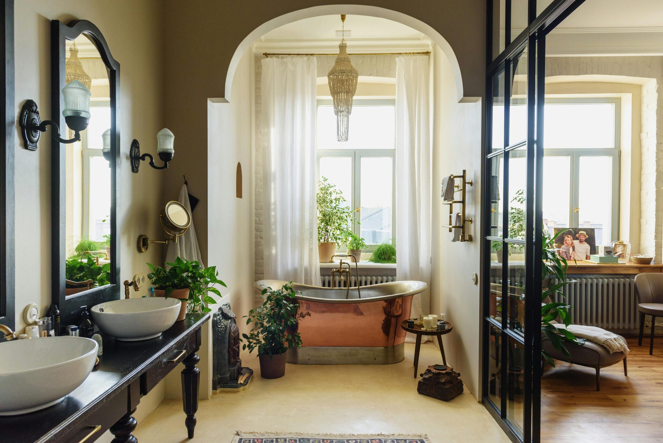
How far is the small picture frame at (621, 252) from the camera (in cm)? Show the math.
Edges: (621, 240), (621, 262)
Actual size ≈ 24.1 cm
Apparent size = 262 − 240 = 22 px
Focal length ≈ 420 px
Distance from the camera = focal length × actual size ÷ apparent size = 420 × 24.1 ÷ 22 = 460.1 cm
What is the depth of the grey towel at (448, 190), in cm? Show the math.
Edges: (449, 175), (447, 201)
Actual size ≈ 20.1 cm
Apparent size = √((449 − 447)² + (201 − 175)²) = 26 px
Distance from the camera = focal length × actual size ÷ apparent size = 420 × 20.1 ÷ 26 = 324.7 cm
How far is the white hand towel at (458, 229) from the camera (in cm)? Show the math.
Edges: (460, 213), (455, 241)
Actual size ≈ 22.4 cm
Apparent size = √((460 − 455)² + (241 − 213)²) = 28 px
Distance from the camera = focal length × actual size ÷ apparent size = 420 × 22.4 ÷ 28 = 336.0 cm
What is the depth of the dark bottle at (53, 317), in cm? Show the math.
Edges: (52, 304), (57, 336)
Actual size ≈ 13.5 cm
Apparent size = √((57 − 52)² + (336 − 304)²) = 32 px
Distance from the camera = focal length × actual size ÷ apparent size = 420 × 13.5 ÷ 32 = 177.2 cm
